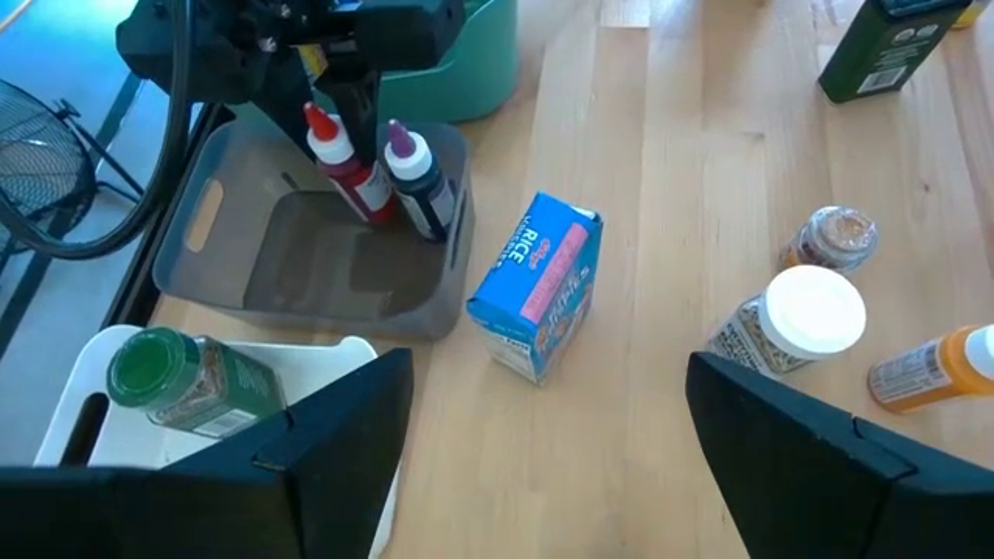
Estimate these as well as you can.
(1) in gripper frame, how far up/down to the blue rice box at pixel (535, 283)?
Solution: down by 26 millimeters
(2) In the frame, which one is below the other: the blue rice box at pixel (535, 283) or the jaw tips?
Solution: the jaw tips
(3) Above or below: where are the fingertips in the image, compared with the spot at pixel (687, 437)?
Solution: above
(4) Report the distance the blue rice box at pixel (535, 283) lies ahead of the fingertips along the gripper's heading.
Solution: 129 millimeters
